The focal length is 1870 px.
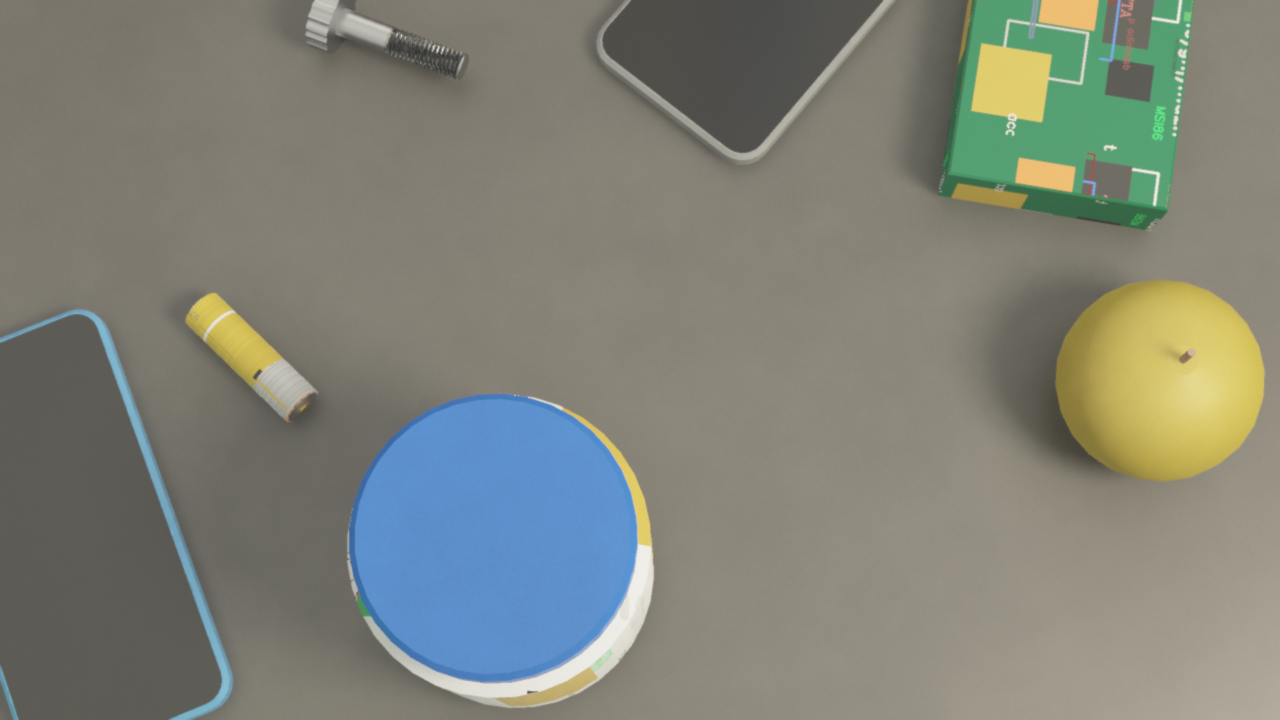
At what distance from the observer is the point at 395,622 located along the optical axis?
1.714 ft

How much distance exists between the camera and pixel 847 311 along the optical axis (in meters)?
0.639

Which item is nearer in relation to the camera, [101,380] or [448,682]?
[448,682]

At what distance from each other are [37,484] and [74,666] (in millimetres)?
62

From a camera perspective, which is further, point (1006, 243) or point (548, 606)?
point (1006, 243)

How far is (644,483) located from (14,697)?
8.52 inches

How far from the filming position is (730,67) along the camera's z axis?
0.651 metres

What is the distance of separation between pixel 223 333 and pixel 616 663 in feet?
0.562

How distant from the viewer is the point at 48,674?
0.609 meters

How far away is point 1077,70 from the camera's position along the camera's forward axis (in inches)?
24.85

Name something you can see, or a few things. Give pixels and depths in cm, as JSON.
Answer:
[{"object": "jar", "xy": [502, 550], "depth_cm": 52.6}, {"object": "battery", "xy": [251, 357], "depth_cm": 62.5}]

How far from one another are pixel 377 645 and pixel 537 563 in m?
0.115

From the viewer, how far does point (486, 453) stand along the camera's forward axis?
0.533m

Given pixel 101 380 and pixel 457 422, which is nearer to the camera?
pixel 457 422

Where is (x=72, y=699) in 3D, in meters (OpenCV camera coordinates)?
(-0.184, 0.110, 0.607)

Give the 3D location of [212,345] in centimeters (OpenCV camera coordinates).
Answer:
(-14.4, -0.5, 63.0)

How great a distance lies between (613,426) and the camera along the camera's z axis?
63.2 centimetres

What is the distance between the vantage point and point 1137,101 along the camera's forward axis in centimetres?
62.8
